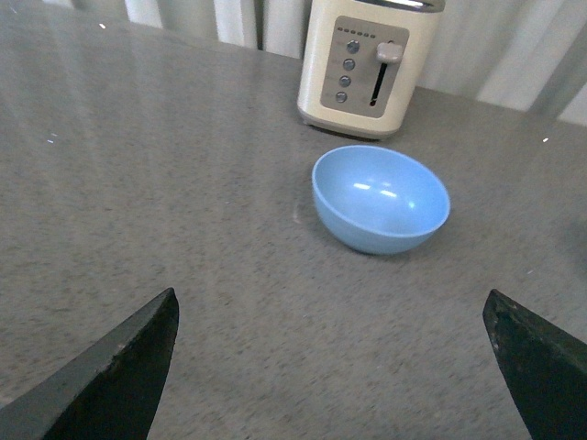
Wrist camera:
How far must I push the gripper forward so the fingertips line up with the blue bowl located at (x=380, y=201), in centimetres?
28.9 centimetres
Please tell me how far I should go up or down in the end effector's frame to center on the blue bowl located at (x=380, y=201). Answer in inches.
down 4.4 inches
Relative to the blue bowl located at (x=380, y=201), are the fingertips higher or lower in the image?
lower
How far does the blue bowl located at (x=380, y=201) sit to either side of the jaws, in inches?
right 3.5 inches
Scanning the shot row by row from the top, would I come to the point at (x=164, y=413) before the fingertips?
no
